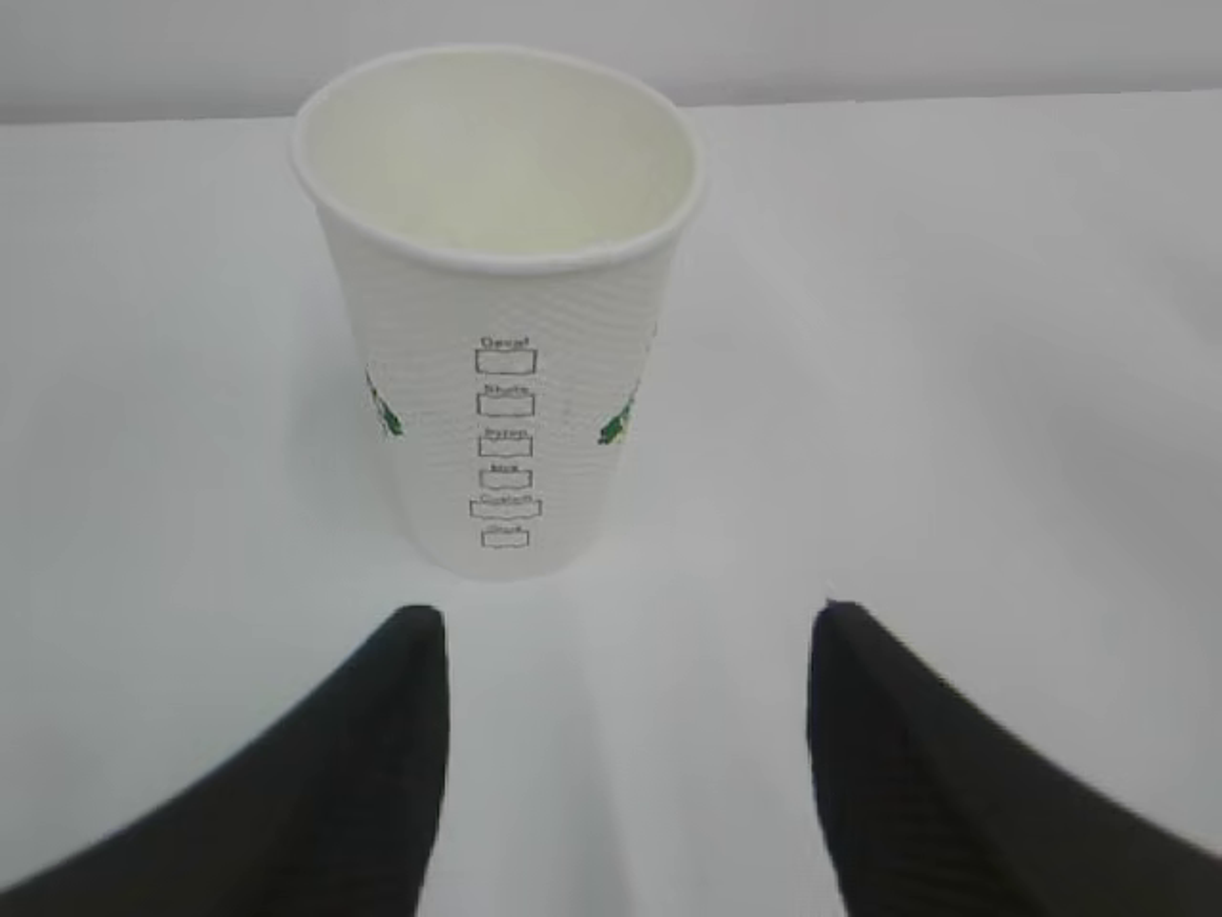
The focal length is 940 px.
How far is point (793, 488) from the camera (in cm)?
29.2
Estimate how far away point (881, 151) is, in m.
0.45
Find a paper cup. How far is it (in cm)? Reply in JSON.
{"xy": [501, 308], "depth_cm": 17.4}
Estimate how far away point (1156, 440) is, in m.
0.32
